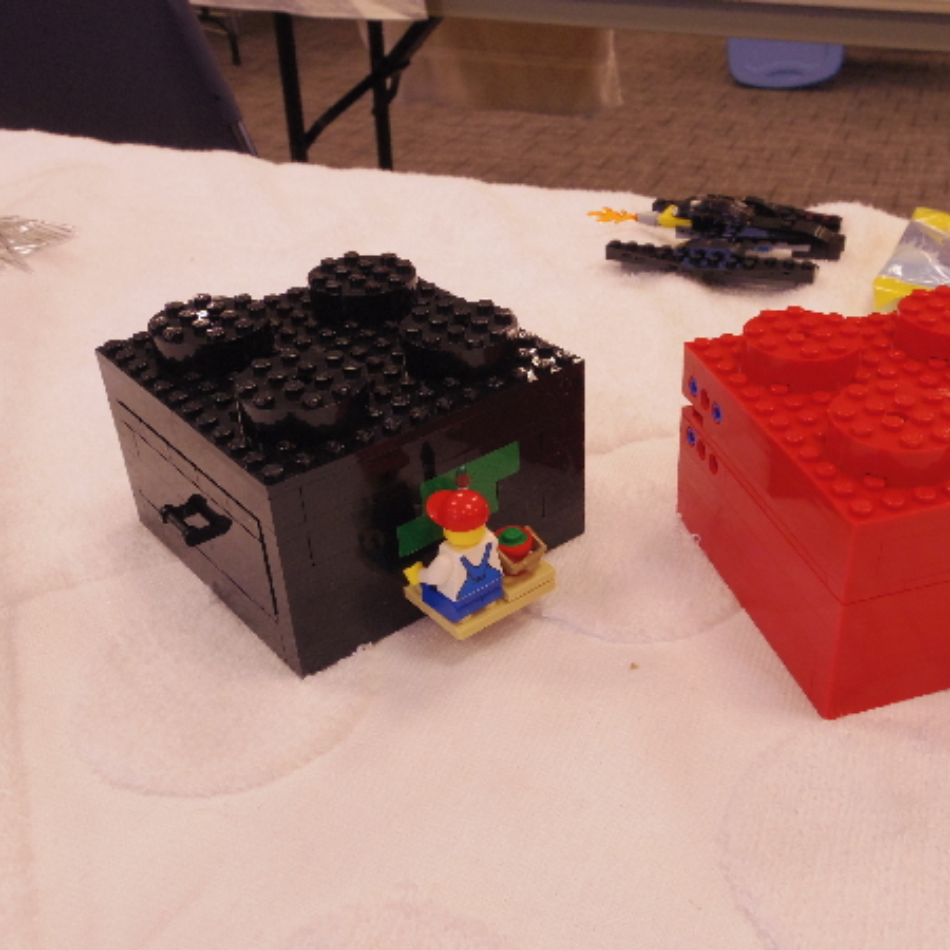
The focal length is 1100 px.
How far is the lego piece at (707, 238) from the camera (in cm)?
53.1
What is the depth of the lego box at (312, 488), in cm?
30.8
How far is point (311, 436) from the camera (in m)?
0.273
